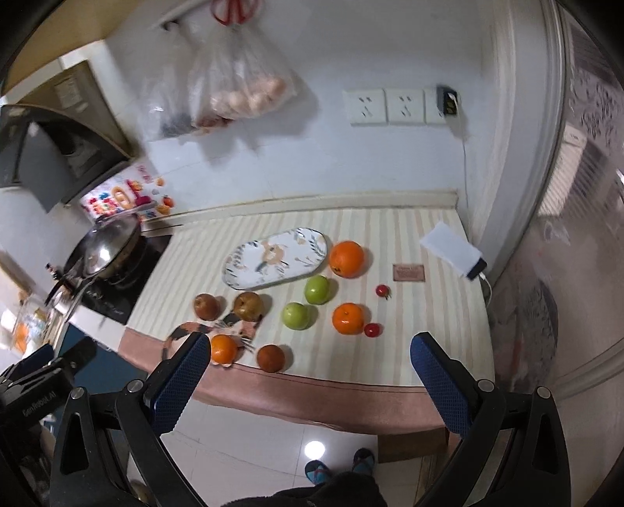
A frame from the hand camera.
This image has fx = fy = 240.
Estimate depth: the spot at pixel [260, 248]. Use metres. roughly 0.653m
Estimate depth: the spot at pixel [211, 151]. Use metres. roughly 0.611m
Estimate depth: the spot at pixel [360, 270]. Use metres. roughly 0.551m
Estimate depth: the spot at pixel [328, 243]. Use metres. roughly 0.626m
Estimate depth: the spot at pixel [182, 401]. Use metres. roughly 0.078m
Estimate depth: the spot at pixel [355, 362]. Use metres. roughly 0.421m
